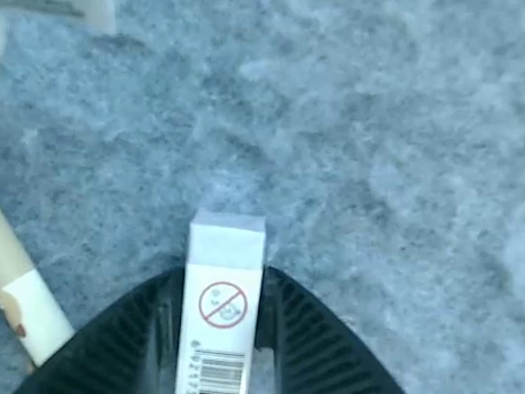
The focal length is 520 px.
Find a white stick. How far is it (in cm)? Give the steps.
Pixel: (225, 275)
Endpoints: (179, 333), (254, 340)
Span in pixels = sqrt((254 - 179)**2 + (340 - 333)**2) = 75 px
Real span ~ 1.5 cm
Distance from the camera = focal length * real span / span in pixels = 520 * 1.5 / 75 = 10.4 cm
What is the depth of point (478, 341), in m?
0.123
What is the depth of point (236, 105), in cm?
11.4
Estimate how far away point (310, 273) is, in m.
0.120
